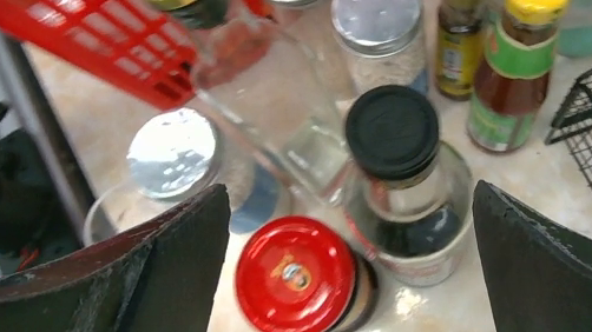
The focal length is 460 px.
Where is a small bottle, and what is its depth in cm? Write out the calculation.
Location: (512, 77)
Edges: (486, 48), (552, 65)
Size in the image = √((552 − 486)² + (65 − 48)²) = 68 px
Real size ≈ 4.0 cm
Depth = focal length × real size ÷ size in the image = 460 × 4.0 ÷ 68 = 27.1 cm
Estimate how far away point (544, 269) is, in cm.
9.3
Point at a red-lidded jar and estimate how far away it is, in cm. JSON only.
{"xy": [306, 286], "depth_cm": 24.3}
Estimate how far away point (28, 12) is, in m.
0.276
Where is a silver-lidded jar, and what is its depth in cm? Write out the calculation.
Location: (376, 12)
Edges: (339, 39), (422, 30)
Size in the image = √((422 − 339)² + (39 − 30)²) = 83 px
Real size ≈ 5.2 cm
Depth = focal length × real size ÷ size in the image = 460 × 5.2 ÷ 83 = 28.8 cm
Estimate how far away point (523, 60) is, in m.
0.265
